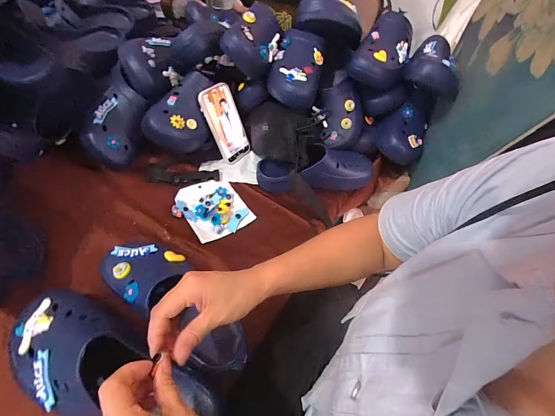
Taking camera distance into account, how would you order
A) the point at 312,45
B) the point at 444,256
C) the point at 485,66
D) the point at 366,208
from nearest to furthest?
the point at 444,256
the point at 485,66
the point at 312,45
the point at 366,208

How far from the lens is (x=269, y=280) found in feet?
1.137

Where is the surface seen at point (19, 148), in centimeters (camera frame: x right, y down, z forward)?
(-40.7, -9.4, 45.1)

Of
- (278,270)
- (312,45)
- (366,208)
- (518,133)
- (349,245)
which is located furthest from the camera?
(366,208)

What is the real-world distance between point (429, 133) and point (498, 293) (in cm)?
66.0

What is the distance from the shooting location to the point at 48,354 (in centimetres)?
33.7

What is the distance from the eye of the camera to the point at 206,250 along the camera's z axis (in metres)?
0.517

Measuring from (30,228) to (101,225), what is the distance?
10.0 cm

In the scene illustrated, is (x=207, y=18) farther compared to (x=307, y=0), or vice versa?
(x=207, y=18)

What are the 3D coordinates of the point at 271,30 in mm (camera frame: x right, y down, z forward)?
(-13, -386, 621)

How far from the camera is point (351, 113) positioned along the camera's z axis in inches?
26.76

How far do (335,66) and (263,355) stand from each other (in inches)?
25.80

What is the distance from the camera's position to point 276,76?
598 mm

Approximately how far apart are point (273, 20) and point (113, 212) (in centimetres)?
51.2

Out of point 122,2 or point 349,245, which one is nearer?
point 349,245

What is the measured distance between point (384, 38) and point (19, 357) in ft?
2.676

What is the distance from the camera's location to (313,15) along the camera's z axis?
596mm

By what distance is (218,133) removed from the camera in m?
0.639

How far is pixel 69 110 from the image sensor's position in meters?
0.558

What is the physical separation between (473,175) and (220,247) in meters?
0.399

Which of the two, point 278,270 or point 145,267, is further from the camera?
point 145,267

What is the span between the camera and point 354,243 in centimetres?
41.0

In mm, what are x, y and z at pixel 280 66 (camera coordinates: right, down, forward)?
(7, -303, 610)
